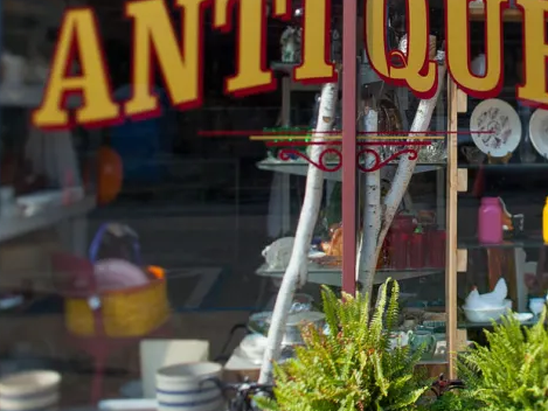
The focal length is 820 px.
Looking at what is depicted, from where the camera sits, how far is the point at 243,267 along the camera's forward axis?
4088 millimetres

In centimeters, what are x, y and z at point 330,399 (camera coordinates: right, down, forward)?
(21, 71, 309)

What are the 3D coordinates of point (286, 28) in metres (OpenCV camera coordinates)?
(0.06, -0.86, 3.94)

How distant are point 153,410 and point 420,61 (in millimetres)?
2086

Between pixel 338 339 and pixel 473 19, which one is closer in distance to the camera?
pixel 338 339

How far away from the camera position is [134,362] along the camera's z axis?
409 cm

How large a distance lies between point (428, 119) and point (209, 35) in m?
1.13

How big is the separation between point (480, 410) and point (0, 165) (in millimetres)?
2402

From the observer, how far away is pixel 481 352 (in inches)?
134

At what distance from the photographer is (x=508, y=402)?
10.6 ft

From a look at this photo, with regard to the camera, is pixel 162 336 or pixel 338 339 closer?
pixel 338 339

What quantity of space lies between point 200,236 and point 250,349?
1.97 feet

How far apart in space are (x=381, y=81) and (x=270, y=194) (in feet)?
2.51

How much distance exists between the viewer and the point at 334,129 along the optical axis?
12.9ft

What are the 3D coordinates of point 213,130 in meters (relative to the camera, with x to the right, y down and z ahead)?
(-0.29, -0.36, 3.96)

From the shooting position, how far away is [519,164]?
4.13m

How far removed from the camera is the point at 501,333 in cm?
332

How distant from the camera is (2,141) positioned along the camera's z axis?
3.91 metres

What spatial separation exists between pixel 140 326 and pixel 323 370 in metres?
1.27

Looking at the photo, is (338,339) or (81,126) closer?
(338,339)

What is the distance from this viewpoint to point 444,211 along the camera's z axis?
4.01 metres
